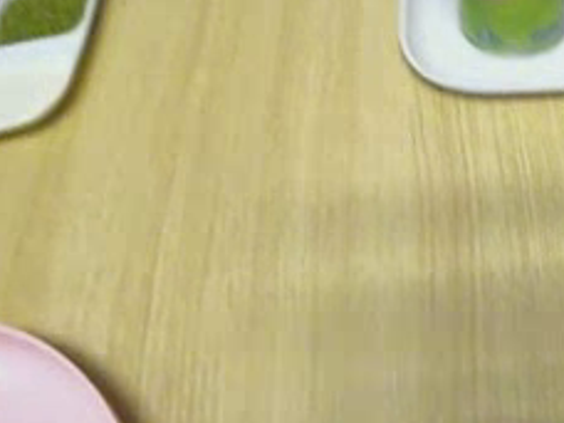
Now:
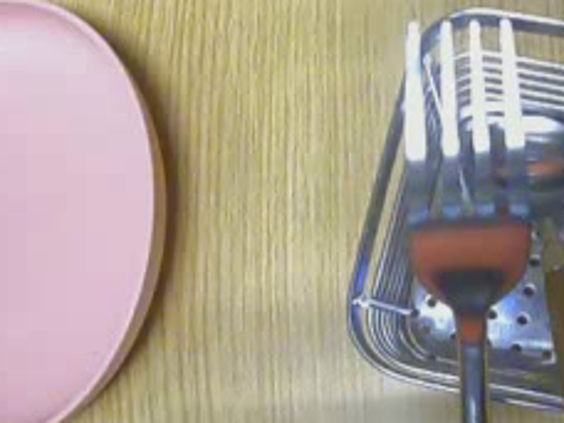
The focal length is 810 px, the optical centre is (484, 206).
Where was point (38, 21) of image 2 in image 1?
[31, 355]
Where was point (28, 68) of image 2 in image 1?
[22, 400]
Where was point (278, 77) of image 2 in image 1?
out of view
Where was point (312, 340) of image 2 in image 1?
out of view
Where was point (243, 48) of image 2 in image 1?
[229, 402]
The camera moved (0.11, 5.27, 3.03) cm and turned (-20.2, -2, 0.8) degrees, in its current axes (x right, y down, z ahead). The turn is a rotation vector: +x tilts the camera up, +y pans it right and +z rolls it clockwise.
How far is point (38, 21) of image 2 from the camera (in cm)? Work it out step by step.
Same point in image 1: (31, 355)
Lens distortion: too large to triangulate
Depth by eye ≈ 30.0 cm
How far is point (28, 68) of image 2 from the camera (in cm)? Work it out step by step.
Same point in image 1: (22, 400)
Lens distortion: too large to triangulate
Depth by eye ≈ 31.0 cm
